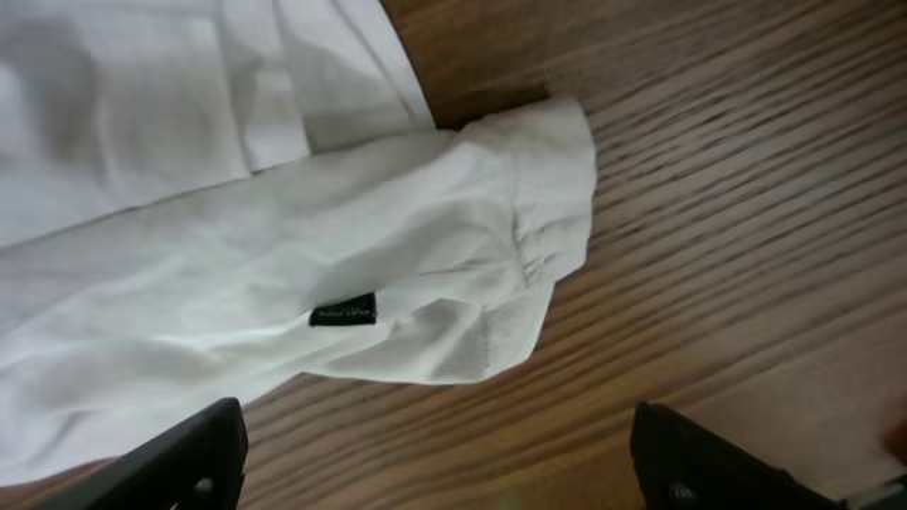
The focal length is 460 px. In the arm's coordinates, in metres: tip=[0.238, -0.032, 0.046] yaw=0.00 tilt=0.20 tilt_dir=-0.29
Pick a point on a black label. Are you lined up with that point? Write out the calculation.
Black label: at (355, 312)
Going straight down, the gripper lands at: (422, 314)
Offset right in the picture ≈ -0.018 m
Offset up in the picture ≈ 0.006 m
Picture right, in the arm's axes = (cos(yaw), sin(yaw)) = (cos(0.00), sin(0.00)) = (1.000, 0.000)
Picture up, in the arm's axes = (-sin(yaw), cos(yaw)) = (0.000, 1.000)
Move = offset right × picture right + offset up × picture up = -0.018 × (1.000, 0.000) + 0.006 × (0.000, 1.000) = (-0.018, 0.006) m
New position = tip + move = (0.238, -0.032) + (-0.018, 0.006) = (0.220, -0.026) m
Length of the move = √((-0.018)² + 0.006²) = 0.019 m
Lined up (within 0.02 m)? 0.019 < 0.02, so yes
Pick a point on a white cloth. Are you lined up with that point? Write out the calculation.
White cloth: at (159, 299)
Going straight down, the gripper lands at: (422, 314)
Offset right in the picture ≈ -0.062 m
Offset up in the picture ≈ 0.015 m
Picture right, in the arm's axes = (cos(yaw), sin(yaw)) = (cos(0.00), sin(0.00)) = (1.000, 0.000)
Picture up, in the arm's axes = (-sin(yaw), cos(yaw)) = (0.000, 1.000)
Move = offset right × picture right + offset up × picture up = -0.062 × (1.000, 0.000) + 0.015 × (0.000, 1.000) = (-0.062, 0.015) m
New position = tip + move = (0.238, -0.032) + (-0.062, 0.015) = (0.176, -0.017) m
Length of the move = √((-0.062)² + 0.015²) = 0.064 m
Lined up (within 0.02 m)? 0.064 ≥ 0.02, so no
